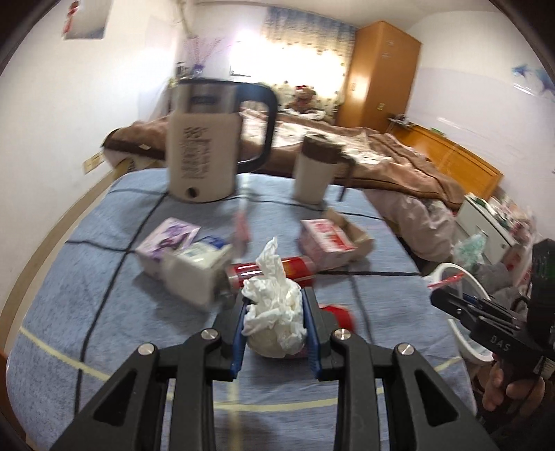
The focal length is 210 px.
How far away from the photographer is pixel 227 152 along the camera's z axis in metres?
0.341

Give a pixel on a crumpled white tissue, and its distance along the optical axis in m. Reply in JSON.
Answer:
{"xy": [274, 309], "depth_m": 0.092}

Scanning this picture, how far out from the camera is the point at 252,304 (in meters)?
0.105

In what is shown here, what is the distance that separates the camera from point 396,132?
1.845 metres

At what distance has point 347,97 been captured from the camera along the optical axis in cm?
214.9

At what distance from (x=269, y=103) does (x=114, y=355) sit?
41.8 cm

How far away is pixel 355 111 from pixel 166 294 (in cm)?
253.0

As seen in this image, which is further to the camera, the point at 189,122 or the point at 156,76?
the point at 156,76

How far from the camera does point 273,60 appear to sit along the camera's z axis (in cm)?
203.9

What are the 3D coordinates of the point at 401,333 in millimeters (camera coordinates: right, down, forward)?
(162, 121, 218)

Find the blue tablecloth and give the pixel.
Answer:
(86, 295)

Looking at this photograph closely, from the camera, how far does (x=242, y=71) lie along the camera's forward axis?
6.984 feet

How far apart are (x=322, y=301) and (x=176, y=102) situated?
37.4 cm

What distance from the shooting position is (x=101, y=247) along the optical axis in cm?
23.1

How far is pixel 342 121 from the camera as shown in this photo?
2337 millimetres

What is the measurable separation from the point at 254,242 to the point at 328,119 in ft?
9.043

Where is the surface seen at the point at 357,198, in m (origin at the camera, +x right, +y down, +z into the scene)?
(0.206, -0.098, 0.494)

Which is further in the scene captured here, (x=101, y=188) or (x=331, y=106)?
(x=331, y=106)

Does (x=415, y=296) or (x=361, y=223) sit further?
(x=361, y=223)
